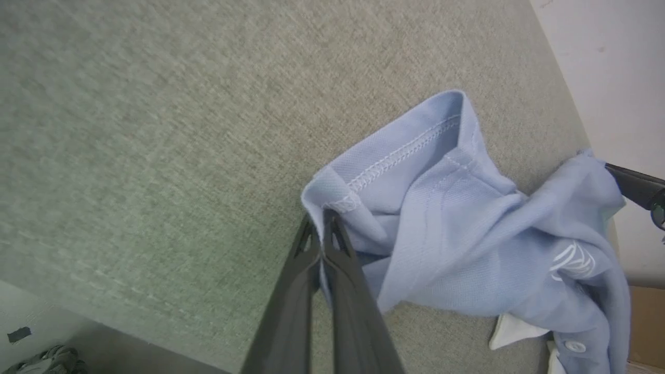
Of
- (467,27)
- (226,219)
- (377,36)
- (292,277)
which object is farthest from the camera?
(467,27)

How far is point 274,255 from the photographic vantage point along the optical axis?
4.28 inches

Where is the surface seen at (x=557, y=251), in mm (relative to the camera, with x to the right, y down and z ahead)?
(120, 37, 130)

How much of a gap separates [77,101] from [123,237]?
0.153ft

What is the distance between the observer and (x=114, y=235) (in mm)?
84

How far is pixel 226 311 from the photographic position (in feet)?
0.339

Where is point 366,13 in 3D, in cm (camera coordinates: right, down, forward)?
(1.9, -8.6, 12.9)

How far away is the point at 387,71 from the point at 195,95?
9.2cm

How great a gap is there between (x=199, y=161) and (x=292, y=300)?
0.062 meters

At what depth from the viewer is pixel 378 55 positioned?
5.14 inches

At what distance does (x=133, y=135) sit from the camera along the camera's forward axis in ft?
0.281

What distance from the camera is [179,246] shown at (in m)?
0.093

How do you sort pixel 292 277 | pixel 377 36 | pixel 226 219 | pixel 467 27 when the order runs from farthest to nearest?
pixel 467 27 > pixel 377 36 > pixel 226 219 > pixel 292 277

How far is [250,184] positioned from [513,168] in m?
0.183

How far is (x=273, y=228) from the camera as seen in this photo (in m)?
0.107

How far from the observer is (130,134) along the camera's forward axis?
0.085 metres

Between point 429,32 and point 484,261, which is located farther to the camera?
point 429,32

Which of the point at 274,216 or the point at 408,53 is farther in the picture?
the point at 408,53

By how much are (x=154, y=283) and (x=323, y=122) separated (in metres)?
0.092

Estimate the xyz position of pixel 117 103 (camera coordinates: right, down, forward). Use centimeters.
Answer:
(-7.1, -2.6, 8.4)

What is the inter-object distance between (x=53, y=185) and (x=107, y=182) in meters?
0.014

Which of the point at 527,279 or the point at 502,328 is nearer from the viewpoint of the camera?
the point at 527,279

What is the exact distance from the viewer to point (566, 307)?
0.144 metres
